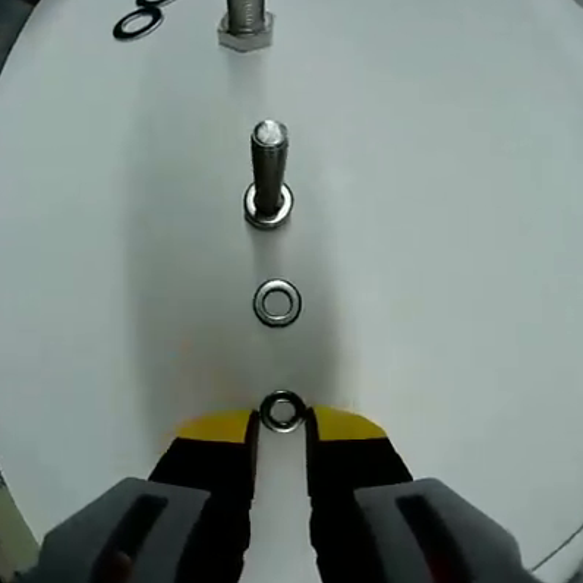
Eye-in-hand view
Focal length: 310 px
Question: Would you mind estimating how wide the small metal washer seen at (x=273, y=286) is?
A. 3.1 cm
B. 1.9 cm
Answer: B. 1.9 cm

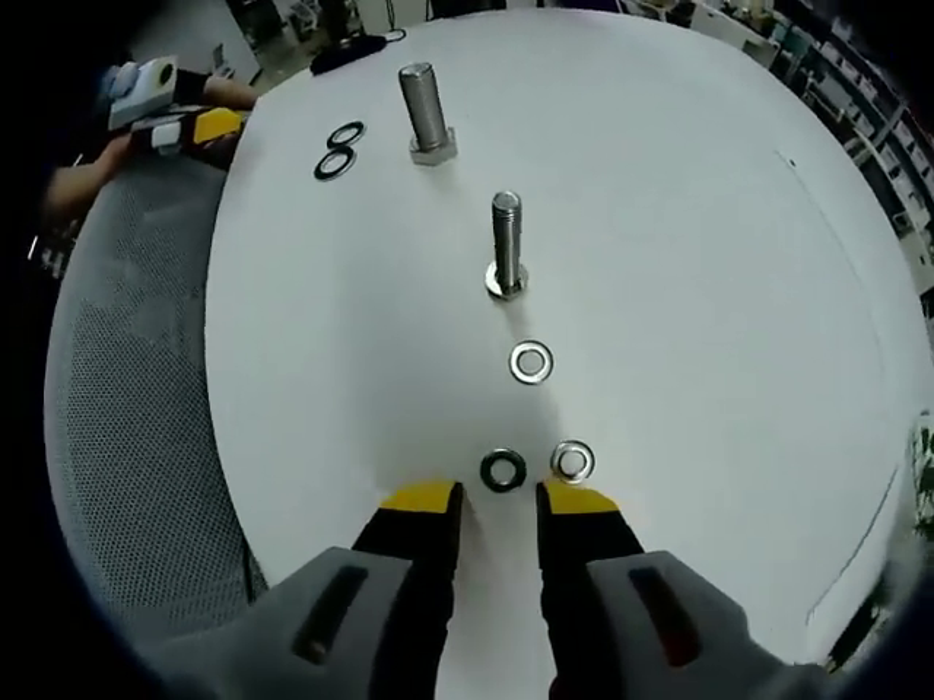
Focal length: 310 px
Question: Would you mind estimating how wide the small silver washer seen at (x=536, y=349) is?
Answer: 1.9 cm

